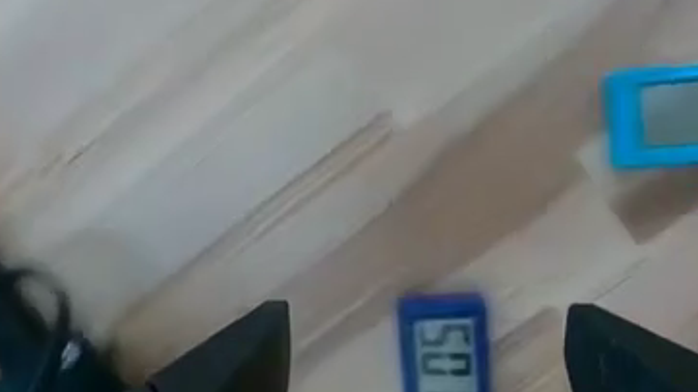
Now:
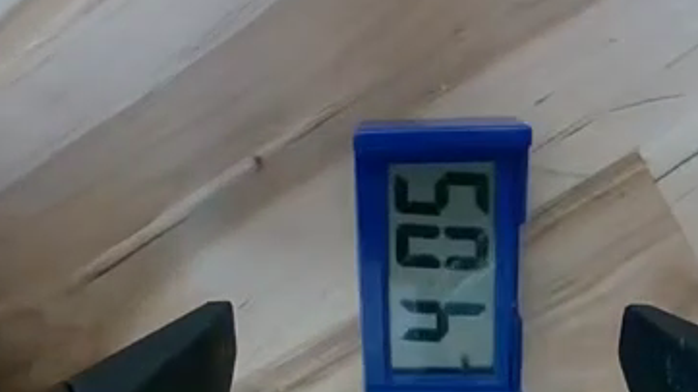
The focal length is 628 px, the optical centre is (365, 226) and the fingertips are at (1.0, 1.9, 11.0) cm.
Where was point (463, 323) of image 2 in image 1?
out of view
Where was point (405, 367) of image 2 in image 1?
out of view
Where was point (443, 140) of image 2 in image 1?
[444, 304]
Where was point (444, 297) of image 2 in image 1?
[450, 391]
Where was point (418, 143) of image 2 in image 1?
[432, 307]
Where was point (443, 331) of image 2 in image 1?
out of view
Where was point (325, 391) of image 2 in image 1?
out of view
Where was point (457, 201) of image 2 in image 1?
[453, 339]
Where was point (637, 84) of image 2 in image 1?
[544, 270]
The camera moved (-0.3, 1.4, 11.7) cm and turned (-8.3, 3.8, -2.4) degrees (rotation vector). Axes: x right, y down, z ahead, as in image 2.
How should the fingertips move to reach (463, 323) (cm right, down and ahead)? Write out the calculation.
Match in image 1: out of view, so can't triangulate
Estimated depth: about 13.1 cm
Right of the camera = (x - centre x) * depth / focal length = (463 - 365) * 13.1 / 628 = 2.0 cm
Down from the camera = (y - centre y) * depth / focal length = (323 - 226) * 13.1 / 628 = 2.0 cm
From the fingertips = (right, down, depth) - fingertips = (2.0, 2.0, 13.1) - (1.0, 1.9, 11.0) = (1.0, 0.1, 2.1) cm
Between the fingers? no
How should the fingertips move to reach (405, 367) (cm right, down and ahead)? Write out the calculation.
Match in image 1: out of view, so can't triangulate
Estimated depth: about 13.4 cm
Right of the camera = (x - centre x) * depth / focal length = (405 - 365) * 13.4 / 628 = 0.9 cm
Down from the camera = (y - centre y) * depth / focal length = (367 - 226) * 13.4 / 628 = 3.0 cm
From the fingertips = (right, down, depth) - fingertips = (0.9, 3.0, 13.4) - (1.0, 1.9, 11.0) = (-0.1, 1.1, 2.4) cm
Between the fingers? no
